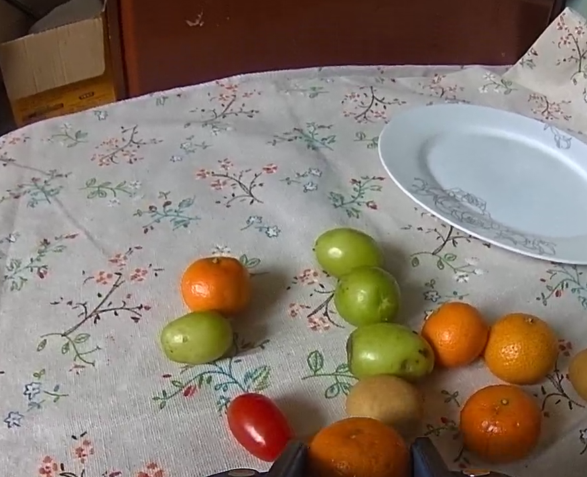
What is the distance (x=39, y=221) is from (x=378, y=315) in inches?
9.01

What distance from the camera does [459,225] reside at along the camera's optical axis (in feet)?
0.903

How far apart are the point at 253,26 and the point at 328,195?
7.97 inches

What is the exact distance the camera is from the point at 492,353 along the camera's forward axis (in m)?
0.204

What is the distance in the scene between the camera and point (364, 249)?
0.249m

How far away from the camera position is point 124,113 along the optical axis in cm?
41.0

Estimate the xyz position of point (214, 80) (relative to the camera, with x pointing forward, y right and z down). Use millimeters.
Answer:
(444, -75, -147)

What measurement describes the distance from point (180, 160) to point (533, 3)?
1.313 ft

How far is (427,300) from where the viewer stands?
9.93 inches

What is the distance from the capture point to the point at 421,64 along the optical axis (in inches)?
19.17

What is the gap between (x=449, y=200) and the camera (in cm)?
30.5

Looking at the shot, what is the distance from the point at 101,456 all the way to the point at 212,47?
13.92 inches

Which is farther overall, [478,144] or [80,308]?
[478,144]

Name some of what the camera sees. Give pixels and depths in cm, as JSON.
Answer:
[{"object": "empty white plate", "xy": [510, 183], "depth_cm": 33.8}, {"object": "cardboard box", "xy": [54, 62], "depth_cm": 49.2}, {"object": "orange mandarin", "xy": [359, 465], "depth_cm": 12.4}]

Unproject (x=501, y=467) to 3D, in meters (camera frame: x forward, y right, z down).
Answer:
(0.174, 0.083, 0.091)

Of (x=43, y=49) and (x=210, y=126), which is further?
(x=43, y=49)

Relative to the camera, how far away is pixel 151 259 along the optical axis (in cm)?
27.4

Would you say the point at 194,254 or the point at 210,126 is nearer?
the point at 194,254
